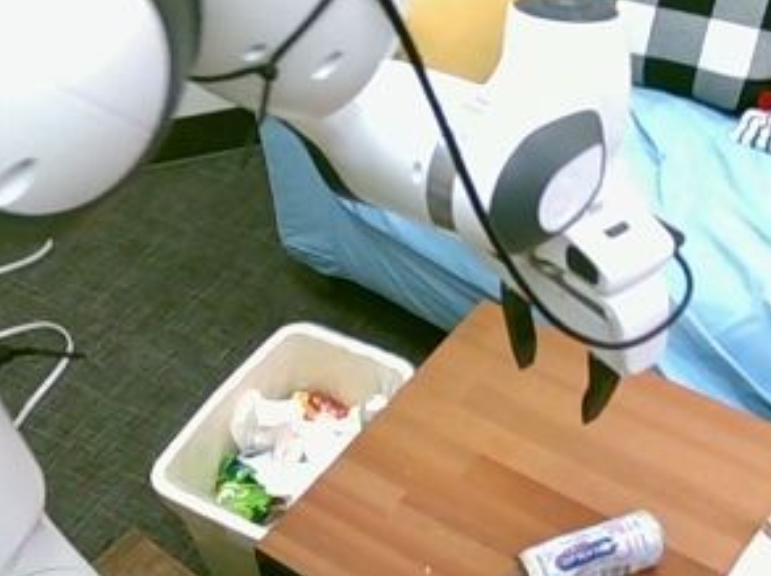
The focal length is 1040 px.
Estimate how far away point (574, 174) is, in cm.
64.3
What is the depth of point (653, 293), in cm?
73.4
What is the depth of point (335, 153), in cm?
65.2
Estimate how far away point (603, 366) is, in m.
0.821
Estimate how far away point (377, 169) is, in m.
0.644
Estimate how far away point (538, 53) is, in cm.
62.3
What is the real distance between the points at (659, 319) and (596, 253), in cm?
8.0
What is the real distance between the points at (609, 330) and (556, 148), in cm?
18.8
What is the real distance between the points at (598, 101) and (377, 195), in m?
0.154
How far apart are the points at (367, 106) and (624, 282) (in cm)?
21.5
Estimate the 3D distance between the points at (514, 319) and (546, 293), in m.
0.087
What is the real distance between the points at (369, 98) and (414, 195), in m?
0.068
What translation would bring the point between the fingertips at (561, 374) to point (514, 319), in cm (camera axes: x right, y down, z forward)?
-4.1, -4.7, -0.4
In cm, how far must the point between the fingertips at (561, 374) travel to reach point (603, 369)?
7.7
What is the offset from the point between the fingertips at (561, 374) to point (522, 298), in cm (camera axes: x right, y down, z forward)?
-3.6, -6.4, -2.6
